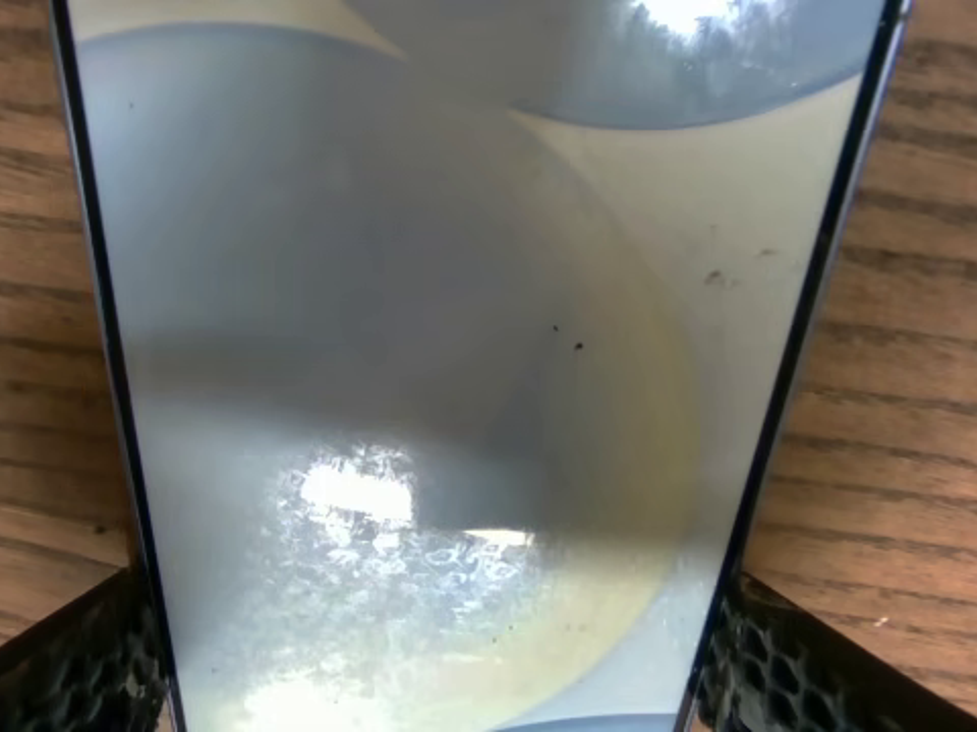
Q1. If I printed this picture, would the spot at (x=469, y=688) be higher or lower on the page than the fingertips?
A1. Lower.

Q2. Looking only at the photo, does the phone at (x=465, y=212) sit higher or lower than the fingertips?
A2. Higher.

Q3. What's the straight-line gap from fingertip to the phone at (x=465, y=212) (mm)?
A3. Around 57 mm.

